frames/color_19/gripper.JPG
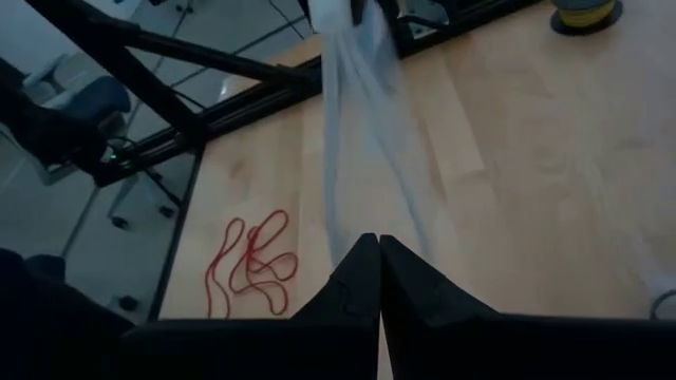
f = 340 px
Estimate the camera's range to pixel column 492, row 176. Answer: 0.332 meters
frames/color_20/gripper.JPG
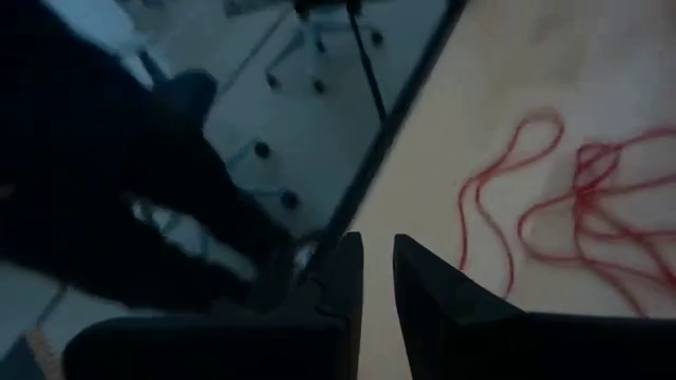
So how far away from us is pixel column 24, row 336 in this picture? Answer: 1.628 meters
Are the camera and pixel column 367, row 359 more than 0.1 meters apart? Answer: Yes
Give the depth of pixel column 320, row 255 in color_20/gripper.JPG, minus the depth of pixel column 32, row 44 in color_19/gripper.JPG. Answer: -3.109 meters
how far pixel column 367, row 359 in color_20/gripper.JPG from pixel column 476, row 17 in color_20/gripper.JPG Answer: 0.317 meters
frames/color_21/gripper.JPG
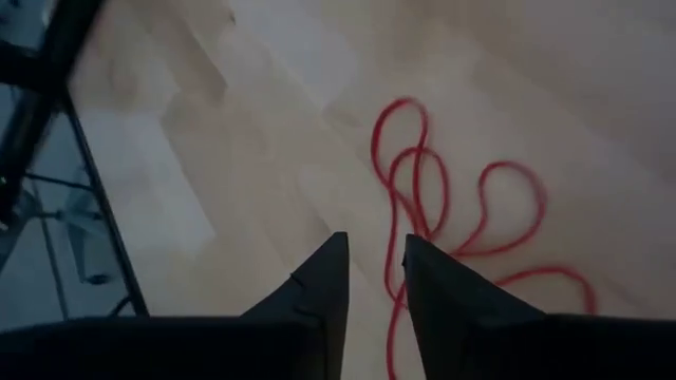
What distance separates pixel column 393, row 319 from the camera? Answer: 0.185 meters
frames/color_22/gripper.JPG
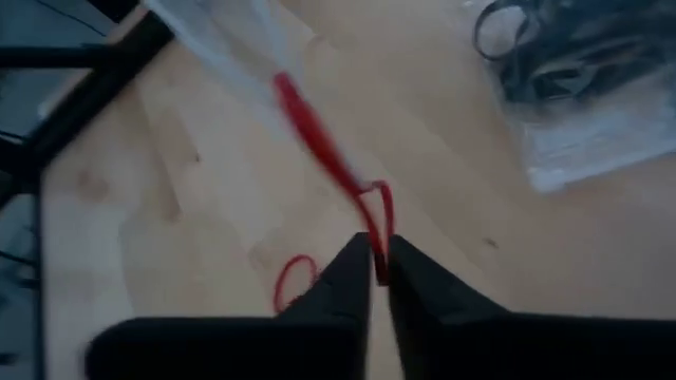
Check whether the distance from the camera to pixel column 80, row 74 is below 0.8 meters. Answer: Yes
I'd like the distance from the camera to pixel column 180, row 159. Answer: 0.369 meters
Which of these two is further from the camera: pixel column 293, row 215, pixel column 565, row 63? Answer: Pixel column 293, row 215
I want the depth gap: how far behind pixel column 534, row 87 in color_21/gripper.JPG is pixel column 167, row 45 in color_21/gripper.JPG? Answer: 0.172 meters
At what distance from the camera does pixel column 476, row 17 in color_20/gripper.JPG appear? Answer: 0.328 meters
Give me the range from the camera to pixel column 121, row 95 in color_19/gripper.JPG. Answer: 1.606 meters
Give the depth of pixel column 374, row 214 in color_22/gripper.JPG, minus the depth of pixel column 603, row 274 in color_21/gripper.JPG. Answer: 0.106 meters
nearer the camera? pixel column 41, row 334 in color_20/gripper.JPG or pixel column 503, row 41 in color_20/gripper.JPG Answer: Pixel column 503, row 41 in color_20/gripper.JPG
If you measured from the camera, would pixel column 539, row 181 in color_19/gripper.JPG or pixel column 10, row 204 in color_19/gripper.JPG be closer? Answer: Pixel column 539, row 181 in color_19/gripper.JPG
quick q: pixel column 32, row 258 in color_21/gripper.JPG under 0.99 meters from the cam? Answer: No
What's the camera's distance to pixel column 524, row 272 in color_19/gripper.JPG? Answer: 0.275 meters
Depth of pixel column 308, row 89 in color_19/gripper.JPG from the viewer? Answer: 0.530 meters
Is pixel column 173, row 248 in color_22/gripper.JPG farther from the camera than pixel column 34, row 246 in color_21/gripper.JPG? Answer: No
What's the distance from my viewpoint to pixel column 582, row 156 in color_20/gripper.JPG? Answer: 0.208 meters
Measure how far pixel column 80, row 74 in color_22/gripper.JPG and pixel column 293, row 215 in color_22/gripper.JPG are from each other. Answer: 0.503 meters
